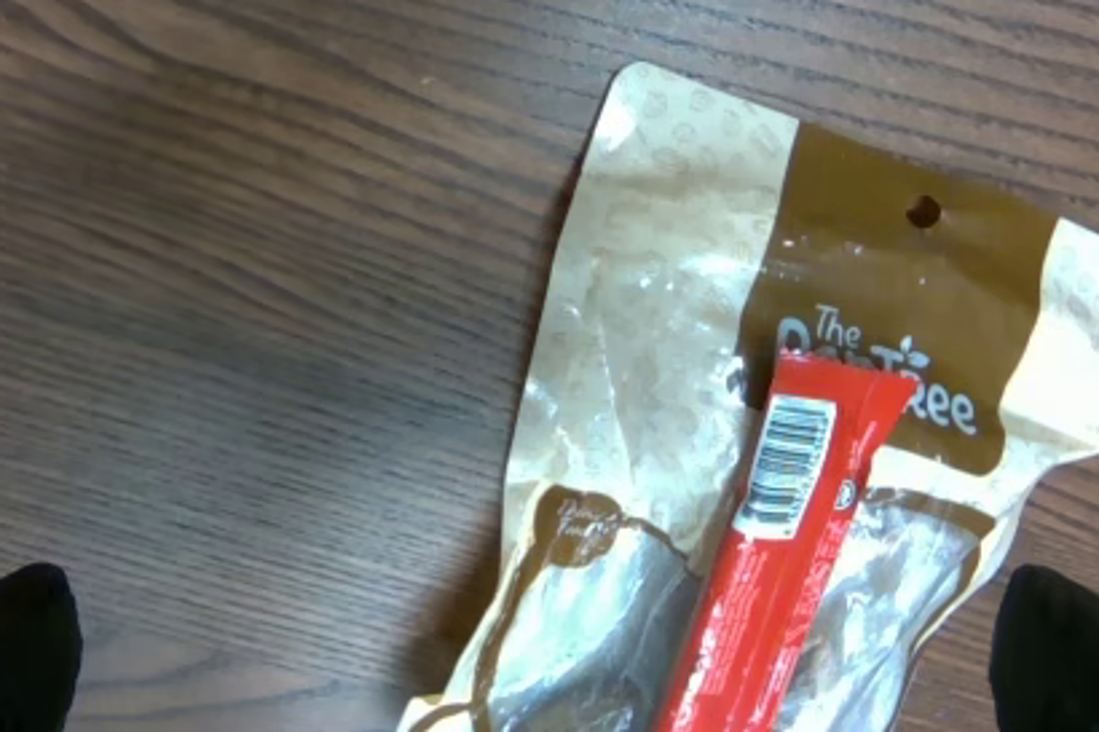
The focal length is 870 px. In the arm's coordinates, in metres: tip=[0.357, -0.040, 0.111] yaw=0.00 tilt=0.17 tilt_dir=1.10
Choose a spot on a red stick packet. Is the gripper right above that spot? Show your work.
Red stick packet: pixel (832, 411)
Where the gripper would land: (480, 298)
Offset right in the image ≈ 0.073 m
Offset up in the image ≈ -0.016 m
Image right, in the arm's axes = (cos(yaw), sin(yaw)) = (cos(0.00), sin(0.00)) = (1.000, 0.000)
Image up, in the arm's axes = (-sin(yaw), cos(yaw)) = (0.000, 1.000)
Move = offset right · image right + offset up · image up = 0.073 · (1.000, 0.000) + (-0.016) · (0.000, 1.000) = (0.073, -0.016) m
New position = tip + move = (0.357, -0.040) + (0.073, -0.016) = (0.430, -0.056) m
Length of the move = √(0.073² + (-0.016)²) = 0.075 m
Lined up (within 0.02 m)? 0.075 ≥ 0.02, so no
